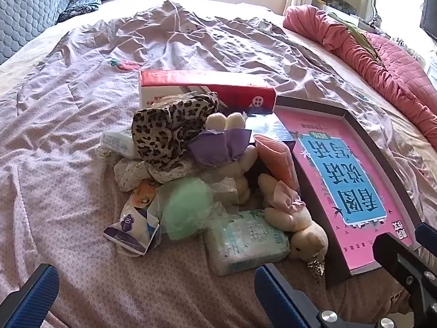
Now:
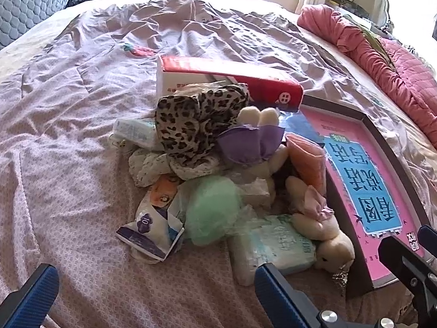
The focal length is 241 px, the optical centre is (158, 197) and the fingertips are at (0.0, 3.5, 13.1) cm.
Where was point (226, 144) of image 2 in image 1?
[197, 148]
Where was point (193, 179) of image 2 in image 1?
[169, 181]
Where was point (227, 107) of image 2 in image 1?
[196, 115]
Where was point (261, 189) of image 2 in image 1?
[229, 187]
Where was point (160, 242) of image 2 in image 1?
[141, 239]
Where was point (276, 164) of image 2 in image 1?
[246, 164]
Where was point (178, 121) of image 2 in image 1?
[152, 131]
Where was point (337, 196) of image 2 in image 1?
[311, 190]
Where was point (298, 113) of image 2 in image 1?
[272, 114]
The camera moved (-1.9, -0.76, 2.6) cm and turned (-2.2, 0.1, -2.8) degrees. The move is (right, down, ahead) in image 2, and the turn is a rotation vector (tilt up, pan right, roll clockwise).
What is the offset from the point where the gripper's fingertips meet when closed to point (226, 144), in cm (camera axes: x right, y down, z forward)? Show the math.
Match in image 1: (197, 148)
Lens distortion: too large to triangulate
Depth by eye ≈ 19.2 cm
Right of the camera ≈ 5.7 cm
Down from the camera ≈ -4.4 cm
From the fingertips = (right, down, depth) - fingertips = (5.7, -4.4, 19.2) - (0.0, 3.5, 13.1) = (5.7, -7.9, 6.1) cm
Between the fingers? no
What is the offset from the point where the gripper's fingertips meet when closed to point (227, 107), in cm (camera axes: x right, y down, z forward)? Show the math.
Match in image 1: (196, 115)
Lens distortion: too large to triangulate
Depth by eye ≈ 19.3 cm
Right of the camera ≈ 6.0 cm
Down from the camera ≈ -7.8 cm
From the fingertips = (right, down, depth) - fingertips = (6.0, -7.8, 19.3) - (0.0, 3.5, 13.1) = (6.0, -11.3, 6.2) cm
Between the fingers? no
